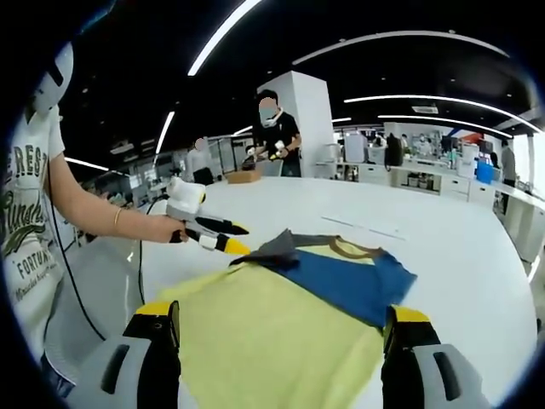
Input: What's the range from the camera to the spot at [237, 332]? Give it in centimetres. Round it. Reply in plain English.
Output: Seen from the camera, the spot at [237, 332] lies at a depth of 21 centimetres.
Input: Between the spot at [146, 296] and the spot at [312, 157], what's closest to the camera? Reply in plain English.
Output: Comparing the spot at [146, 296] and the spot at [312, 157], the smaller distance from the camera belongs to the spot at [146, 296].
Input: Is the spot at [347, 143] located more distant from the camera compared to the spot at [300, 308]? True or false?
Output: True.
